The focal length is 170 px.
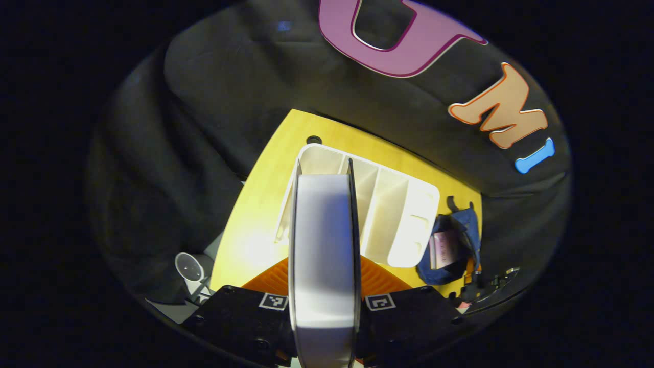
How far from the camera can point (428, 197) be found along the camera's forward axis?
0.35m

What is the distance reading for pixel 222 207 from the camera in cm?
76.3

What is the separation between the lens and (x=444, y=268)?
0.43 meters

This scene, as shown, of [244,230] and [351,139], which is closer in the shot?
[244,230]

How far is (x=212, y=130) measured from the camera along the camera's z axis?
0.43 meters

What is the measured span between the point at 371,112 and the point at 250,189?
0.43 m

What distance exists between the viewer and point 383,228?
1.293ft

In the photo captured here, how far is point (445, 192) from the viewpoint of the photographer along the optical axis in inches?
23.79

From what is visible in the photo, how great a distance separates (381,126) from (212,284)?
0.76 metres

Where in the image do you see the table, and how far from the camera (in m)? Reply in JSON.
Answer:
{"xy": [266, 204], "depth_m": 0.430}

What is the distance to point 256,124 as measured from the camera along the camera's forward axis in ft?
1.65

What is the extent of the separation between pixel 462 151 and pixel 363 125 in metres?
0.35

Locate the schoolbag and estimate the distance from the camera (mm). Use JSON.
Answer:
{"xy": [452, 246], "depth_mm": 440}

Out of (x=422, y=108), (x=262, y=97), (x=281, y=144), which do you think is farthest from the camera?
(x=281, y=144)

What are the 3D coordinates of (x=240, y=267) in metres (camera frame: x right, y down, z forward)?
(-0.243, 0.247, 0.359)

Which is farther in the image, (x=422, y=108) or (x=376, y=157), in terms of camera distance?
(x=376, y=157)

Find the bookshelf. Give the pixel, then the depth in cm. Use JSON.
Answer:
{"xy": [389, 214], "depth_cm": 38.9}

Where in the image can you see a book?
(322, 255)

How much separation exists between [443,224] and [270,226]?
59.1cm

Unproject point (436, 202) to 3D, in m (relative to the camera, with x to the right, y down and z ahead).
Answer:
(0.269, 0.040, 0.344)

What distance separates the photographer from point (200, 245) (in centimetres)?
72.9
